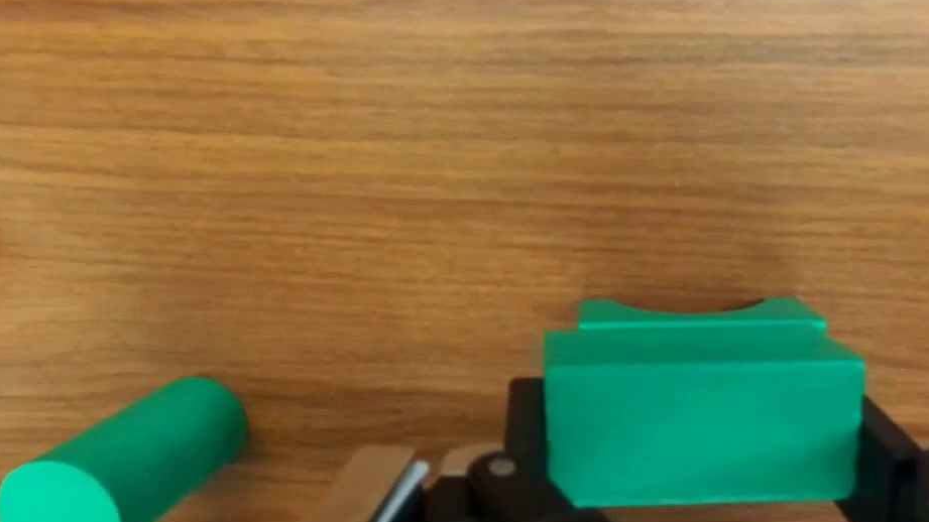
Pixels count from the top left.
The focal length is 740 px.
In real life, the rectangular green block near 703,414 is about 6.1 cm long.
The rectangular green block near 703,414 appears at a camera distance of 14.5 cm.
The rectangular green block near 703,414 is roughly 3.9 cm across.
